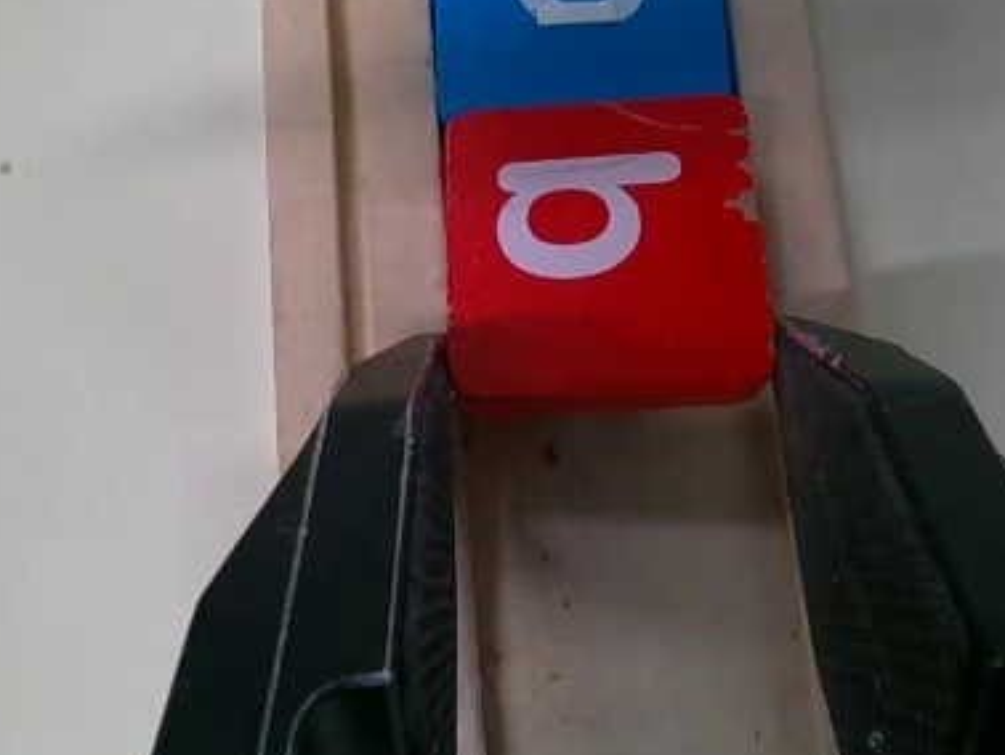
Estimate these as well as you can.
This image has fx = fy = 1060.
What gripper opening do I need for the red block at pixel (602,232), in centimetres? Answer: about 2.9 centimetres
Estimate depth: the red block at pixel (602,232). Answer in centimetres. Answer: about 10.0 centimetres
